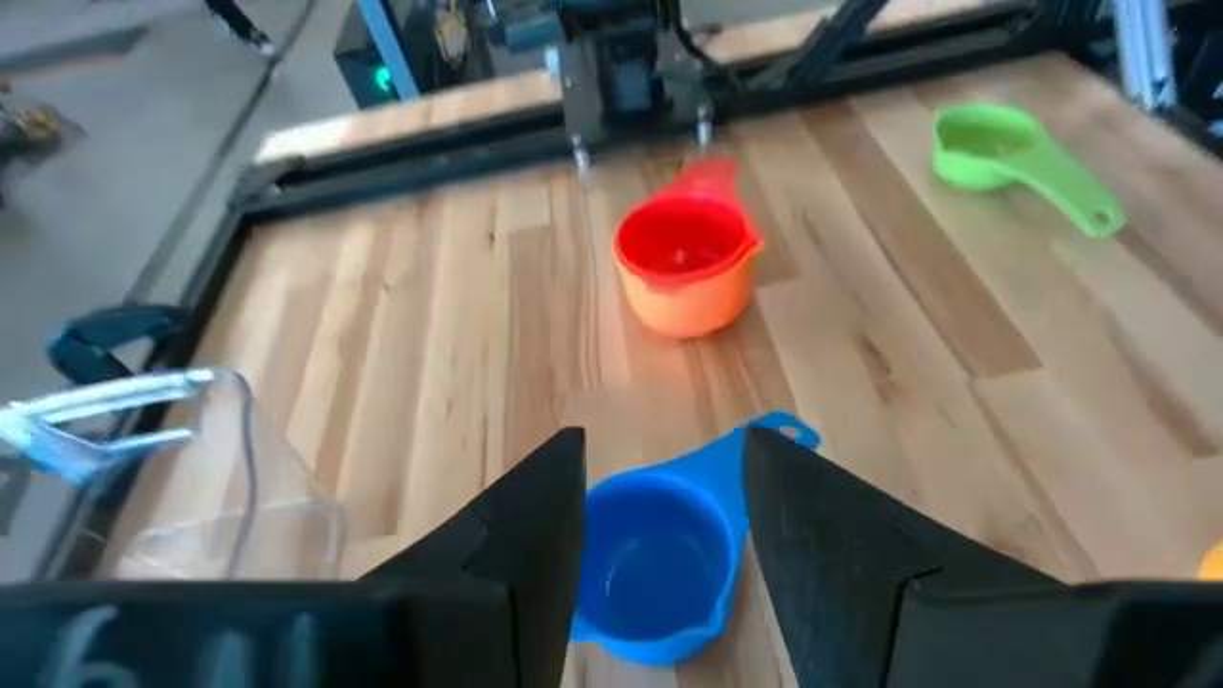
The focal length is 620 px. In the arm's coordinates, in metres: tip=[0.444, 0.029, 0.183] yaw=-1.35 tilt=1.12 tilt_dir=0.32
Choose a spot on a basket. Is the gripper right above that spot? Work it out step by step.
Basket: pixel (182, 476)
Going straight down, the gripper lands: below the picture
Error right in the picture ≈ -0.326 m
Error up in the picture ≈ 0.144 m
Picture right, in the arm's axes = (cos(yaw), sin(yaw)) = (cos(-1.35), sin(-1.35)) = (0.219, -0.976)
Picture up, in the arm's axes = (-sin(yaw), cos(yaw)) = (0.976, 0.219)
Move = error right × picture right + error up × picture up = -0.326 × (0.219, -0.976) + 0.144 × (0.976, 0.219) = (0.069, 0.350) m
New position = tip + move = (0.444, 0.029) + (0.069, 0.350) = (0.513, 0.379) m
Distance to move = √(0.069² + 0.350²) = 0.357 m
Lined up (within 0.02 m)? 0.357 ≥ 0.02, so no
